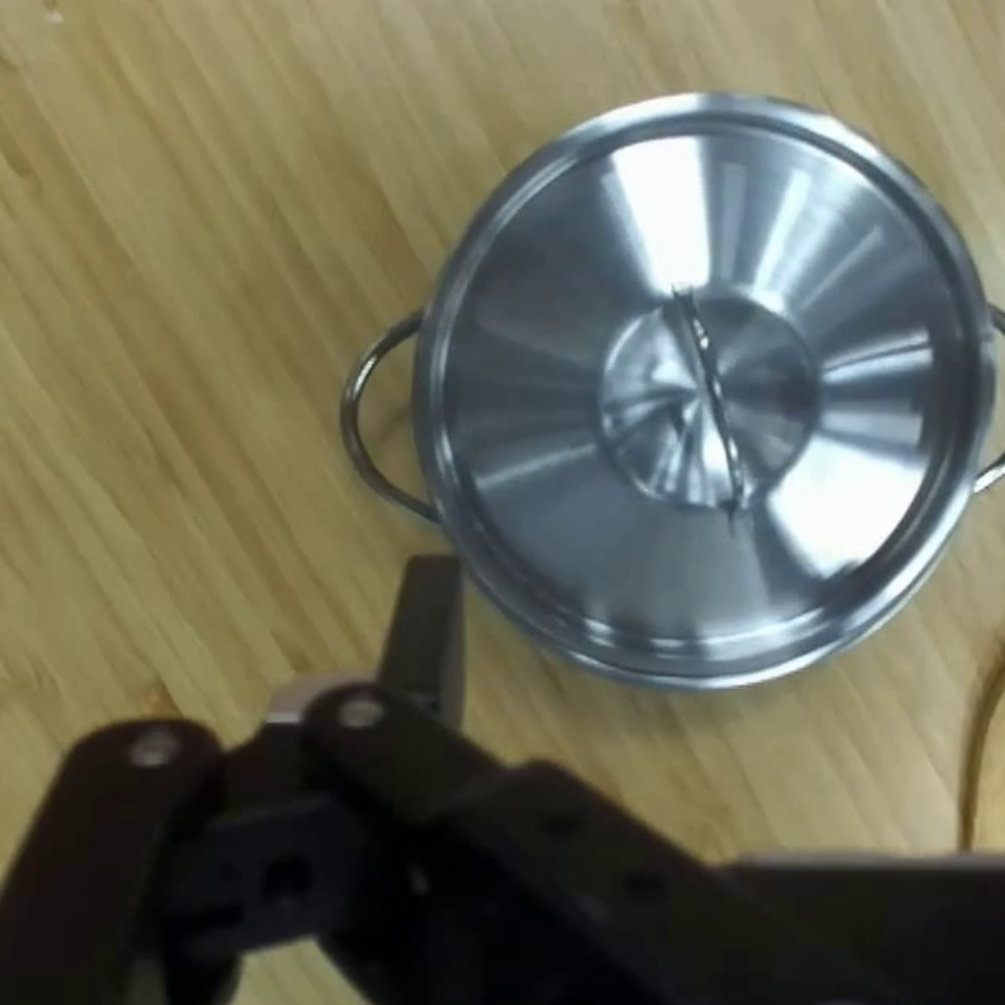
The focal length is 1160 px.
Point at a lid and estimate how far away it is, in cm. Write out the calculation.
Pixel: (707, 340)
Edge pixels: (570, 656), (838, 122)
Size in pixels = sqrt((838 - 570)**2 + (656 - 122)**2) = 597 px
True size ~ 12.4 cm
Distance = focal length * true size / size in pixels = 1160 * 12.4 / 597 = 24.1 cm
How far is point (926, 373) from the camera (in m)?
0.238
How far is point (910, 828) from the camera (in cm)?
31.9
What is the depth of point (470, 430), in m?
0.237
